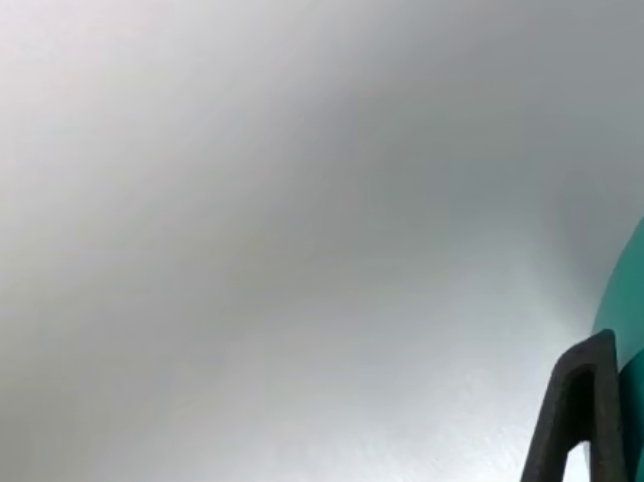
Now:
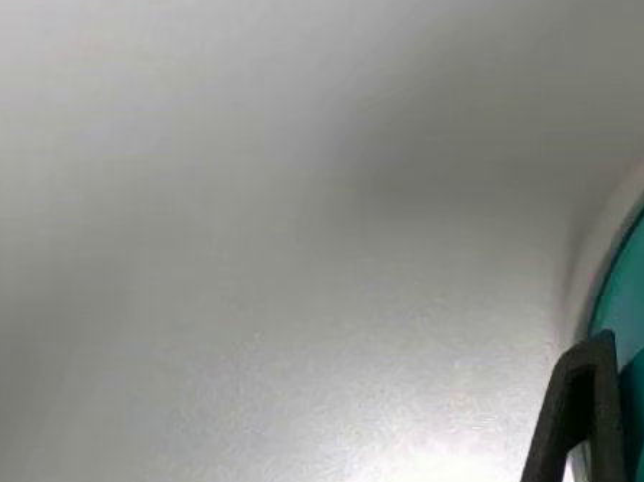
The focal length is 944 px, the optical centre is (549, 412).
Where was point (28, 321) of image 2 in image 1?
out of view
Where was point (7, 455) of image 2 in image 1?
out of view
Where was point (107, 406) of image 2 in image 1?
out of view
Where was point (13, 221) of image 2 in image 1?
out of view
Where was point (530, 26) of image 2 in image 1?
out of view
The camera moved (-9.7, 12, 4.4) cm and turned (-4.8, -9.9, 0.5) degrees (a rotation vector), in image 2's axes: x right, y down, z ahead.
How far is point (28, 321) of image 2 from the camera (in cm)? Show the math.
Same point in image 1: out of view, so can't triangulate
Depth ≈ 19.3 cm
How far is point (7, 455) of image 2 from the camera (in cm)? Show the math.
Same point in image 1: out of view, so can't triangulate
Depth ≈ 19.8 cm
